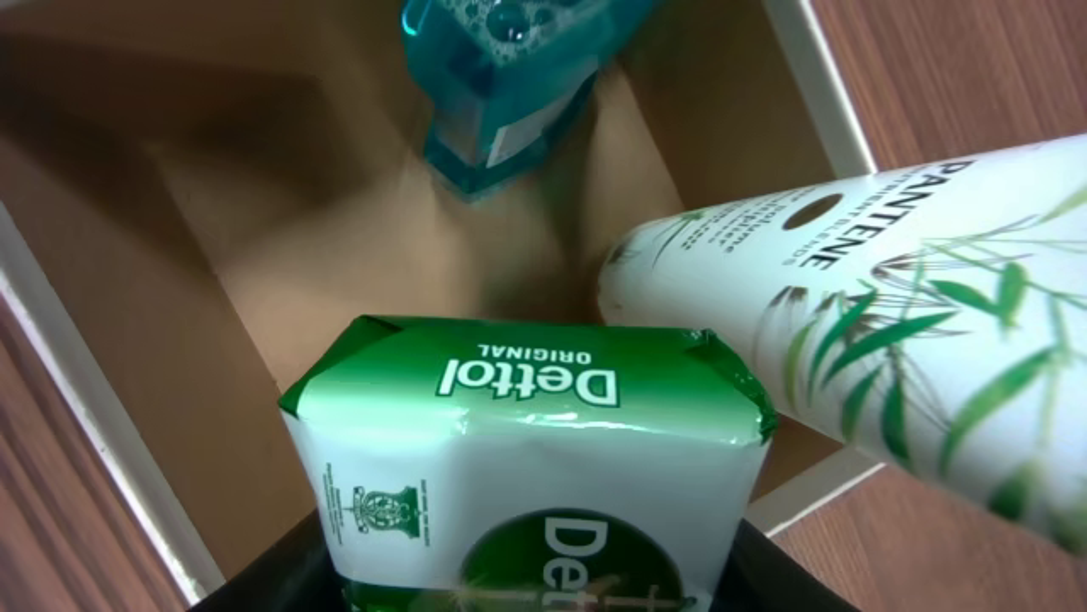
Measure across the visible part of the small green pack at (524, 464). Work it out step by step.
Real size ≈ 4.9 cm
Endpoints: (303, 464), (760, 464)
Apparent size = 760 - 303 = 457 px
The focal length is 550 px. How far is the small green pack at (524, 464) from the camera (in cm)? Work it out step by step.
Depth = focal length · real size / apparent size = 550 · 4.9 / 457 = 5.9 cm
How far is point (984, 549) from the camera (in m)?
0.27
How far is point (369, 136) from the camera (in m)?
0.21
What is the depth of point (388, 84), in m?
0.21
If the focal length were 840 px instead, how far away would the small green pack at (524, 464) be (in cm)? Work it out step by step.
Depth = focal length · real size / apparent size = 840 · 4.9 / 457 = 9.0 cm
